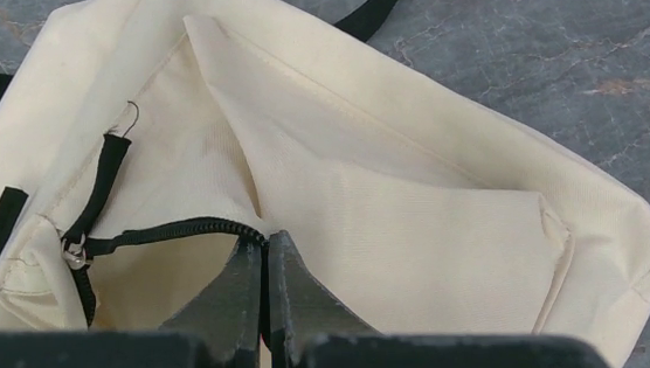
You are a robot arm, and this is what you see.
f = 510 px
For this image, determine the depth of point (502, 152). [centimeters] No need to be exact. That's 27 cm.
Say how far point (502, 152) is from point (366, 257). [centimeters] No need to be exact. approx 9 cm
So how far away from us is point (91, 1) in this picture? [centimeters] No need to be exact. It's about 26 cm away.
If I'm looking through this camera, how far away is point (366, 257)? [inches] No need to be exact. Roughly 10 in from the viewpoint.
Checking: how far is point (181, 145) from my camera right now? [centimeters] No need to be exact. 22 cm or so.
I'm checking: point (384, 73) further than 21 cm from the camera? yes
